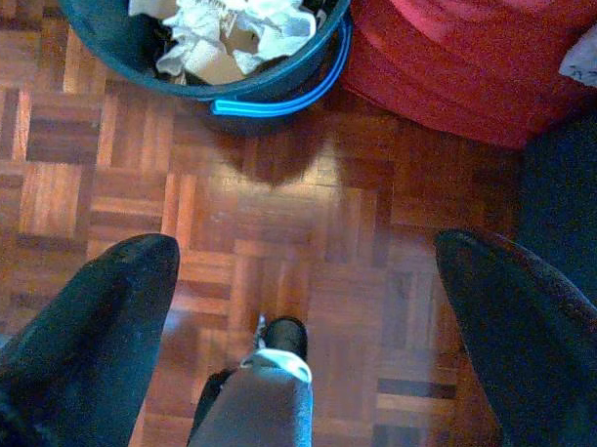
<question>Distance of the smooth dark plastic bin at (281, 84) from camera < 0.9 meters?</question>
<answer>Yes</answer>
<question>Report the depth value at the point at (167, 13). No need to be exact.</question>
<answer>About 0.48 meters</answer>
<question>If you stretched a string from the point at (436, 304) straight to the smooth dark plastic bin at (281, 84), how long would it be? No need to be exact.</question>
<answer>About 0.41 meters</answer>
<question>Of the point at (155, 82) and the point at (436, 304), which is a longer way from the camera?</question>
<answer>The point at (436, 304)</answer>
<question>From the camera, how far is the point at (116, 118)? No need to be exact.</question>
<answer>About 0.64 meters</answer>
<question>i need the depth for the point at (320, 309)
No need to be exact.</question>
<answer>About 0.63 meters</answer>
